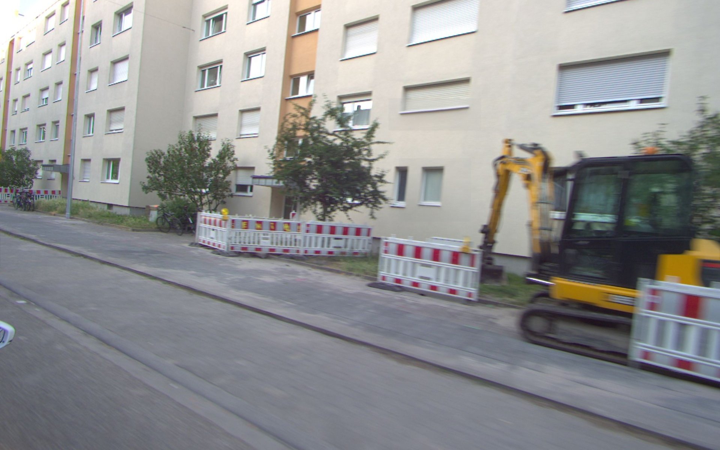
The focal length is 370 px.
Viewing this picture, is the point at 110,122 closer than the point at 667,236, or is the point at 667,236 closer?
the point at 667,236

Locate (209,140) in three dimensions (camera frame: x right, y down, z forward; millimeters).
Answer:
(-7199, -4273, 17440)

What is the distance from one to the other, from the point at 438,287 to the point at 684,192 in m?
4.09

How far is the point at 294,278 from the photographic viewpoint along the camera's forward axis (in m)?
8.37

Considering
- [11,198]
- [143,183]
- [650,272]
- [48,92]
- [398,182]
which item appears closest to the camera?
[650,272]

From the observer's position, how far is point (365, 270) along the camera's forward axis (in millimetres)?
9445

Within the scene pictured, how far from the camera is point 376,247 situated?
45.1 feet

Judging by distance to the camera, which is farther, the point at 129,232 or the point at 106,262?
the point at 129,232

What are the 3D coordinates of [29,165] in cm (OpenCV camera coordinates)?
(-2368, -477, 2634)

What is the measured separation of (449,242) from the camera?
12.0 metres

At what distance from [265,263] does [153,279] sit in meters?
3.37

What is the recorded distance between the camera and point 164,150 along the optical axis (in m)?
21.1

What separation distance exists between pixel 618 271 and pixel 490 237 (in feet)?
13.8

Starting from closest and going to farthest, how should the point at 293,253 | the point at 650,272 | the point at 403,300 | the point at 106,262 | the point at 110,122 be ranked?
the point at 650,272
the point at 403,300
the point at 106,262
the point at 293,253
the point at 110,122

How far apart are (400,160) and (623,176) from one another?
344 inches

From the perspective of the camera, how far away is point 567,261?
16.7 feet

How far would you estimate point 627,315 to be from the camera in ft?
17.1

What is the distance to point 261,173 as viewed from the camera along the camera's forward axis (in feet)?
57.2

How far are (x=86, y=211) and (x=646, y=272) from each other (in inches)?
914

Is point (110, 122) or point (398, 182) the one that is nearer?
point (398, 182)

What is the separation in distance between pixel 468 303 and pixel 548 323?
251cm

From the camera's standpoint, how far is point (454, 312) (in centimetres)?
660

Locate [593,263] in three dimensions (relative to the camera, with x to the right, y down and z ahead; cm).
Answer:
(353, 41, 563)
